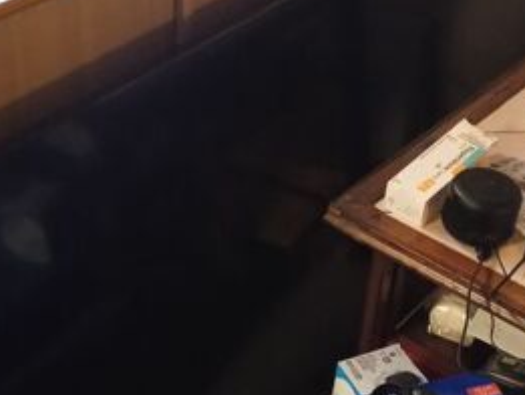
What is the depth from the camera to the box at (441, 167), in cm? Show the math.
Edge pixels: (472, 123), (394, 219)
True size across the line of sight: about 15.2 cm
Apparent size = sqrt((472 - 394)^2 + (219 - 123)^2) = 124 px
Focal length: about 1040 px
Depth = focal length * true size / apparent size = 1040 * 15.2 / 124 = 127.5 cm
